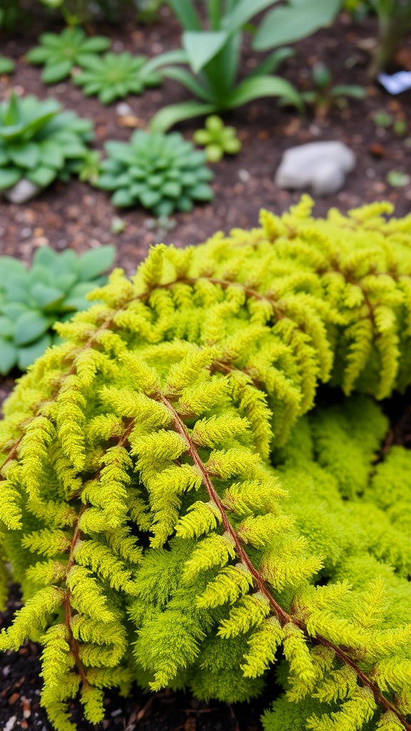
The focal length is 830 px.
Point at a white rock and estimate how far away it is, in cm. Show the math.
Pixel: (316, 166)
Endpoints: (275, 174), (354, 160)
Span in the image = √((354 - 275)² + (174 - 160)²) = 80 px
Physical span ≈ 10.7 cm
Depth = focal length · physical span / span in the image = 830 · 10.7 / 80 = 111.0 cm
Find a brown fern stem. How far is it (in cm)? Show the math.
Pixel: (67, 600)
Endpoints: (82, 505), (85, 685)
Span in the image = √((85 - 82)² + (685 - 505)²) = 180 px
Physical span ≈ 13.4 cm
Depth = focal length · physical span / span in the image = 830 · 13.4 / 180 = 61.8 cm
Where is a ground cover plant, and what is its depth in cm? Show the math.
Pixel: (155, 173)
Endpoints: (101, 165), (210, 180)
Span in the image = √((210 - 101)² + (180 - 165)²) = 110 px
Physical span ≈ 13.9 cm
Depth = focal length · physical span / span in the image = 830 · 13.9 / 110 = 104.9 cm
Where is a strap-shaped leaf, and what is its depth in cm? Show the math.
Pixel: (203, 46)
Endpoints: (188, 58), (225, 31)
Span in the image = √((225 - 188)² + (58 - 31)²) = 46 px
Physical span ≈ 5.6 cm
Depth = focal length · physical span / span in the image = 830 · 5.6 / 46 = 101.0 cm
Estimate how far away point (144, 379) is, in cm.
63.2
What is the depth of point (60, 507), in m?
0.643
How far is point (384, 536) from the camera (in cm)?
69.9
